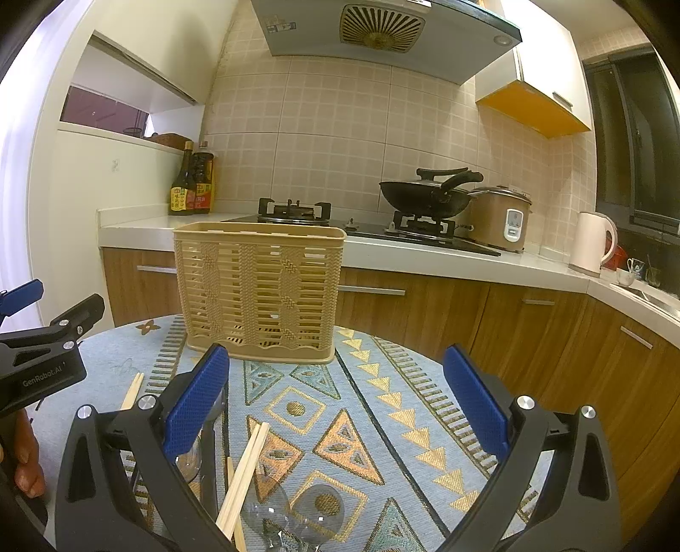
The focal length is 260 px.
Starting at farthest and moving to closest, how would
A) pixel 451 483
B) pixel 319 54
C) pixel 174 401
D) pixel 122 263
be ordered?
pixel 319 54 → pixel 122 263 → pixel 451 483 → pixel 174 401

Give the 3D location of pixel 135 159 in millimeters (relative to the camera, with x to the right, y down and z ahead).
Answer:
(-612, -356, 552)

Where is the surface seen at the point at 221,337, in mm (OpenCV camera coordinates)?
(-135, 70, 275)

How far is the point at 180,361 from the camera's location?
253 millimetres

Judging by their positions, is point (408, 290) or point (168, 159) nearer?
point (408, 290)

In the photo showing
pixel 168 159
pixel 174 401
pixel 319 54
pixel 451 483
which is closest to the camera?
pixel 174 401

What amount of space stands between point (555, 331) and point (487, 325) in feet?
1.053

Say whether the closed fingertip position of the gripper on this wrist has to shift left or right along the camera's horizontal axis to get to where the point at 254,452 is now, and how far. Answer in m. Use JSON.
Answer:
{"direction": "left", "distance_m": 0.064}

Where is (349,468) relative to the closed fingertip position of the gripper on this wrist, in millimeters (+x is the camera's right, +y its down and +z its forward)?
(7, 111, 33)

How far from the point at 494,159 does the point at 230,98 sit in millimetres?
1264

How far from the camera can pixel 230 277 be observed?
9.88 inches

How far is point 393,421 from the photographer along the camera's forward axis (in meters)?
0.214

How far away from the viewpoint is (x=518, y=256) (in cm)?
72.1

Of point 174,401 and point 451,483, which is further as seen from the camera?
point 451,483

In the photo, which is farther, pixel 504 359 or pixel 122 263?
pixel 504 359

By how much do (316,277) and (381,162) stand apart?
36.21 inches

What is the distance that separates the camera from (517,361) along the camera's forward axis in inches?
25.23

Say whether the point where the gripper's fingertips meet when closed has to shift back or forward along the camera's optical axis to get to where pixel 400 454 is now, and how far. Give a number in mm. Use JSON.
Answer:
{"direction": "forward", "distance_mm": 46}

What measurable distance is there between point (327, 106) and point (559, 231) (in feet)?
4.242

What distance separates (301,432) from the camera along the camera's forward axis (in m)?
0.194

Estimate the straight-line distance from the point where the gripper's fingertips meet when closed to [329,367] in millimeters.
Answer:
173

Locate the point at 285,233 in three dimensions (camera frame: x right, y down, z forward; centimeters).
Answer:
(-6.5, -5.3, 31.3)

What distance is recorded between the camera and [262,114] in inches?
36.61

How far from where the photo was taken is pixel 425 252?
51.1 cm

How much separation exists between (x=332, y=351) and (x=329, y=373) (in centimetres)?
3.7

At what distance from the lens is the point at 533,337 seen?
2.025ft

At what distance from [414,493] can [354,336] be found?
0.236 meters
